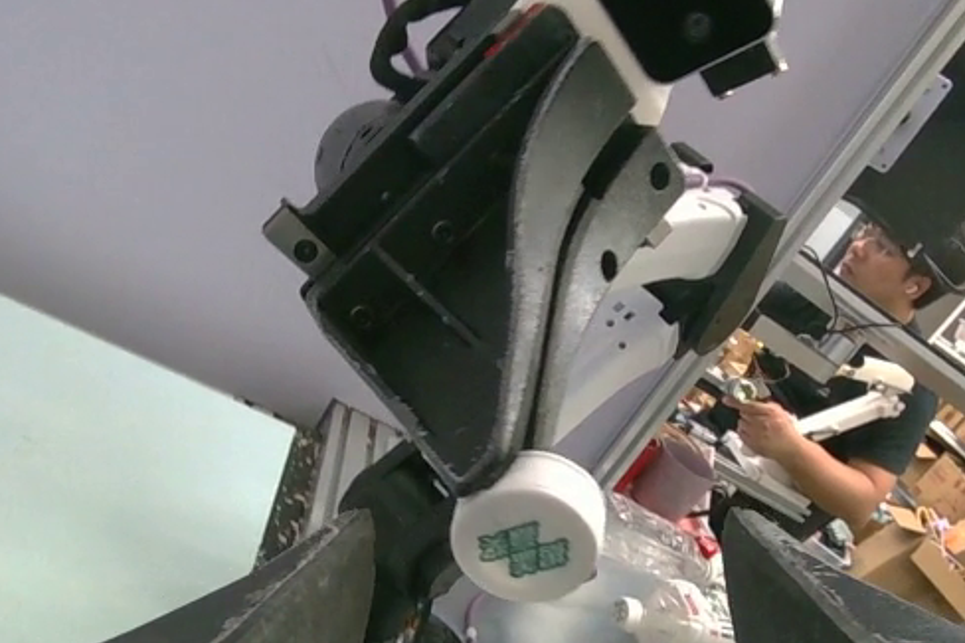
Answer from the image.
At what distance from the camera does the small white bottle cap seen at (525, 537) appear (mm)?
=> about 150 millimeters
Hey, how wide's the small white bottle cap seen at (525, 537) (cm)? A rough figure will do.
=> about 3 centimeters
